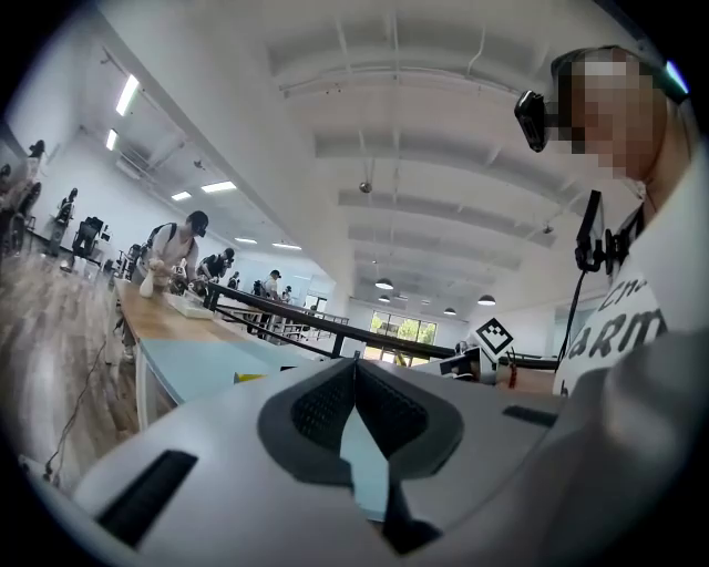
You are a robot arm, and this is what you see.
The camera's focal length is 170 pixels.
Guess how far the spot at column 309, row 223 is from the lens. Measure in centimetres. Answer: 300.4 cm
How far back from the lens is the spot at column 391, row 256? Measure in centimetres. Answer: 542.3 cm
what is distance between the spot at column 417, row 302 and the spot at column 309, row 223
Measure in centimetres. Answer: 486.3 cm
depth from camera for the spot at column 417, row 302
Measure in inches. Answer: 239.3 in
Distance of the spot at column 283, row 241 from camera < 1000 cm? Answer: Yes
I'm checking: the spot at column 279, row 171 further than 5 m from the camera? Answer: No
